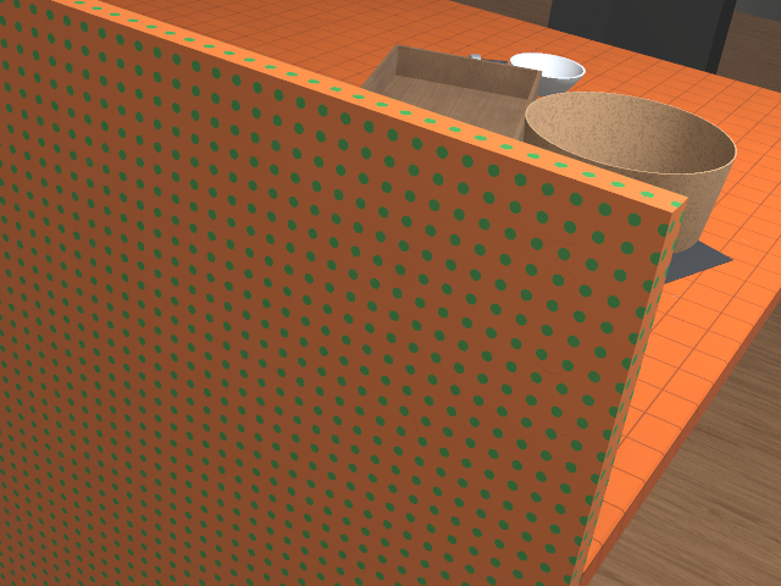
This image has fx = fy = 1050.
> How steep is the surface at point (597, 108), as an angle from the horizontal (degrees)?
84 degrees
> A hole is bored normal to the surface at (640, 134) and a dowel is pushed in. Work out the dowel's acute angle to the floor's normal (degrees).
83 degrees
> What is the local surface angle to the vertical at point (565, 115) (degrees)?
7 degrees
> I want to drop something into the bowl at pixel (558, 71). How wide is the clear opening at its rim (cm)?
8.8 cm
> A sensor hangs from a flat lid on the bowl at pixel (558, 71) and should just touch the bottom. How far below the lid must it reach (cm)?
2.7 cm
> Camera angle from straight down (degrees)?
60 degrees
